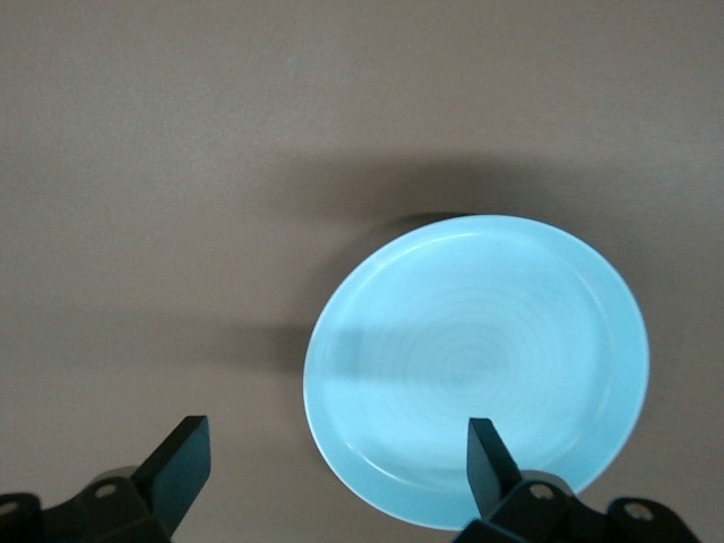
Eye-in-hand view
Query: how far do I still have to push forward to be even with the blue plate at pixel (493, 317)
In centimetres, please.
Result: 8.4
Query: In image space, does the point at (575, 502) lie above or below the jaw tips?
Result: below
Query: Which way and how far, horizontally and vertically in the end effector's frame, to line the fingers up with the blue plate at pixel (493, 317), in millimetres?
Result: right by 82, then up by 32
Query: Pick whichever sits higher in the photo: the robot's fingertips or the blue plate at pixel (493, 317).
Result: the blue plate at pixel (493, 317)
